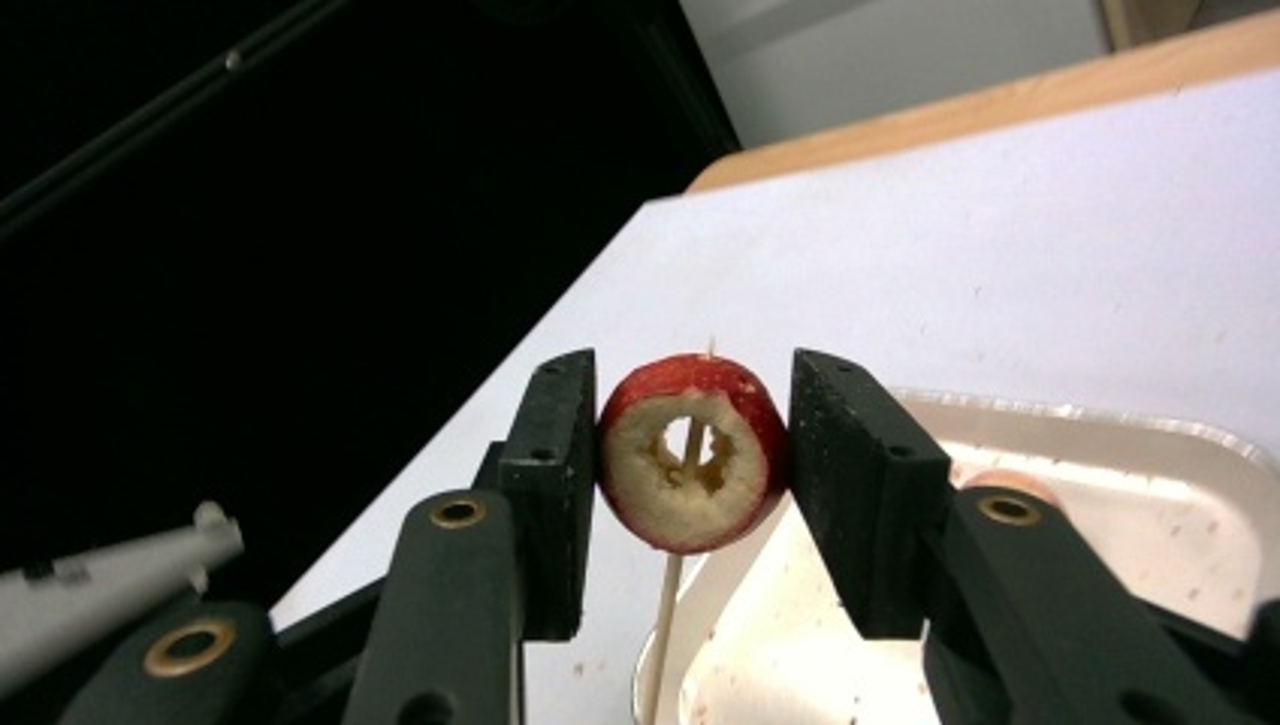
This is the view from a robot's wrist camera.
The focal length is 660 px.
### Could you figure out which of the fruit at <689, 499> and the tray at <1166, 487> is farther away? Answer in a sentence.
Of the fruit at <689, 499> and the tray at <1166, 487>, the one sitting further away is the tray.

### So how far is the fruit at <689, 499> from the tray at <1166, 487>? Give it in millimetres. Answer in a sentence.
The tray at <1166, 487> lies at a distance from the fruit at <689, 499> of about 173 mm.

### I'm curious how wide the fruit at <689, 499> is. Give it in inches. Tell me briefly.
Measured across, the fruit at <689, 499> comes to 1.0 in.

